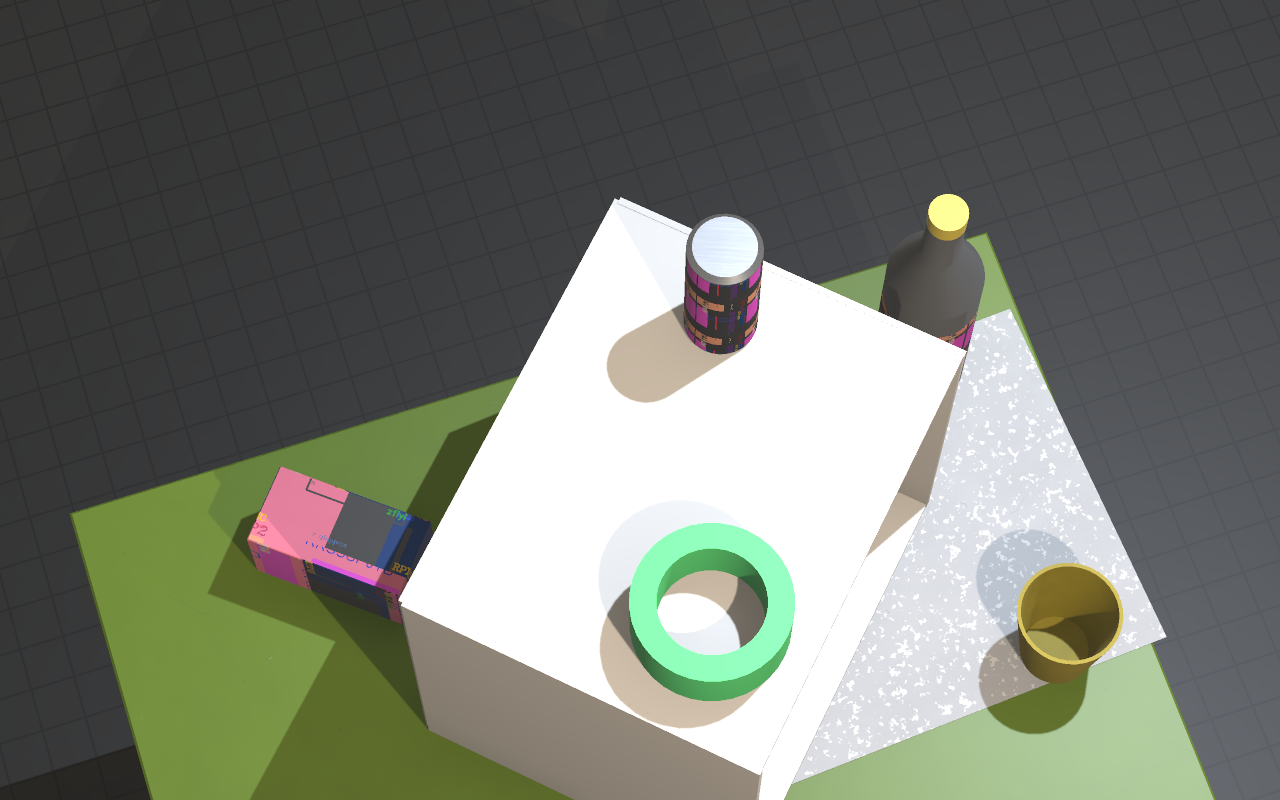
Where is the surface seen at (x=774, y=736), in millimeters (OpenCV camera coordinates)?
(92, 230, 2236)

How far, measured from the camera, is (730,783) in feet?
7.49

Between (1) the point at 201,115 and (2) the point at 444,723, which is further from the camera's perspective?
(1) the point at 201,115

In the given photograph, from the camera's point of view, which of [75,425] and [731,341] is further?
[75,425]

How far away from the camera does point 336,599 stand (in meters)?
2.61

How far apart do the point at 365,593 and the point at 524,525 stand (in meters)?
0.31

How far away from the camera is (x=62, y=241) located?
3.39 m

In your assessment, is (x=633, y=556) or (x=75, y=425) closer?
(x=633, y=556)

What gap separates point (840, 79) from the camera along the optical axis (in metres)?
3.46

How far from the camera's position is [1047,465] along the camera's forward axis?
265.2cm

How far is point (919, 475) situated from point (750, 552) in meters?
0.38

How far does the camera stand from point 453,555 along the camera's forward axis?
2283 millimetres

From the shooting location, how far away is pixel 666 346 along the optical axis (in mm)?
2339

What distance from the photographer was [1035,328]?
3355mm

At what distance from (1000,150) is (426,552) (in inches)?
51.64

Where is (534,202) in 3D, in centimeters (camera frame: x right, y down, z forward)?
(-11.0, -20.6, 340.5)

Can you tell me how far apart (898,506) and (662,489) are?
1.266 ft

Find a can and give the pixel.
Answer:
(722, 283)
